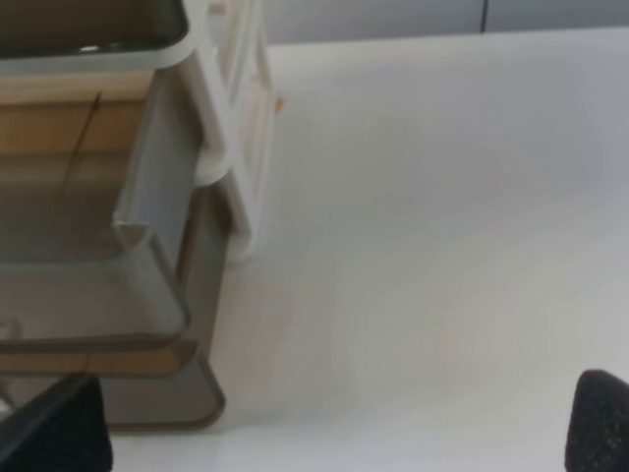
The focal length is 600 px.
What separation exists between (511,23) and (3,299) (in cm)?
58.5

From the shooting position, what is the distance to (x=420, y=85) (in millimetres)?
557

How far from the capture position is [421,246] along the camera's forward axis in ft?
1.48

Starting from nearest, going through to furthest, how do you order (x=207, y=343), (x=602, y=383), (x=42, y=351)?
(x=602, y=383) → (x=42, y=351) → (x=207, y=343)

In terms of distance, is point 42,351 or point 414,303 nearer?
point 42,351

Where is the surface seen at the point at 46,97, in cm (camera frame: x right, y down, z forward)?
(-18.7, -9.6, 41.9)

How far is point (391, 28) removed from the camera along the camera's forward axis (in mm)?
675

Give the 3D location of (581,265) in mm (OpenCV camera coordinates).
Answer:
(190, 21, 433)

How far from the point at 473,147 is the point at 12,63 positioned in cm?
35.1

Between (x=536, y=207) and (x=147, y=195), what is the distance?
309 millimetres

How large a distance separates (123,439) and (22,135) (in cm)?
21.0

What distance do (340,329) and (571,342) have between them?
0.500 feet

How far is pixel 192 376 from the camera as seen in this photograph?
1.047 ft

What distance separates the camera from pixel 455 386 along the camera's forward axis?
0.39 m

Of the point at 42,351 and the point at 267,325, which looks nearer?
the point at 42,351

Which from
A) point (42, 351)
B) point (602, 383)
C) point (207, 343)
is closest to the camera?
point (602, 383)

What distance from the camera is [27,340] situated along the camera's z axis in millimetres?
303

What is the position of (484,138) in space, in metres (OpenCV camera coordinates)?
(0.142, -0.084, 0.512)

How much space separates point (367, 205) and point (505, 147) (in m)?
0.13

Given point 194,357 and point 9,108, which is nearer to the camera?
point 194,357

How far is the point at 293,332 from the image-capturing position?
41.4cm

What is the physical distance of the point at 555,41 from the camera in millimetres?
582

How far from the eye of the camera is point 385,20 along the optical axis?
2.193 feet
